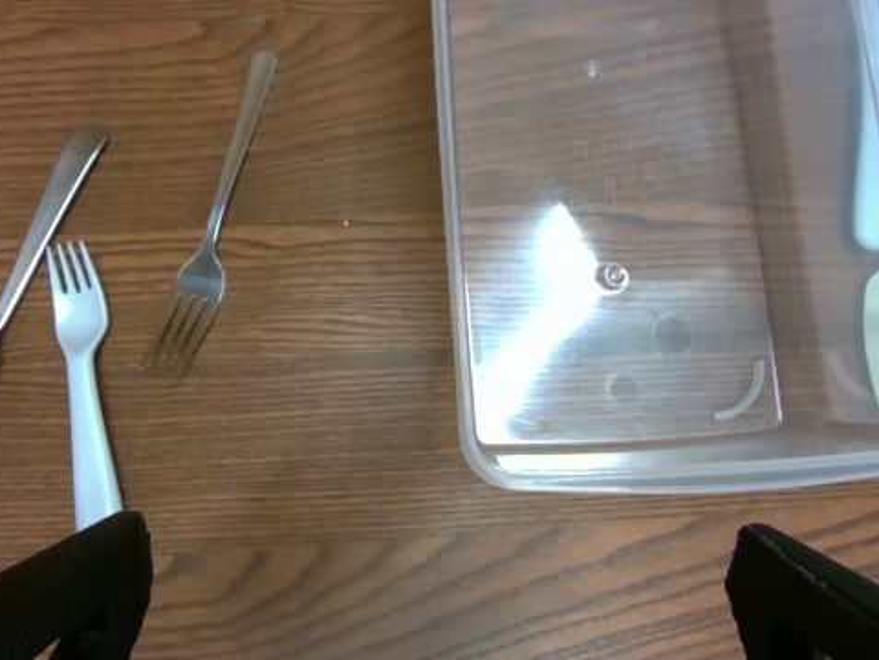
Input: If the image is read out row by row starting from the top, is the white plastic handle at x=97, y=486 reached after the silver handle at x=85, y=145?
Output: Yes
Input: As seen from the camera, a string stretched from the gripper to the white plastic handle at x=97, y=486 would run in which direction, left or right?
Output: Left
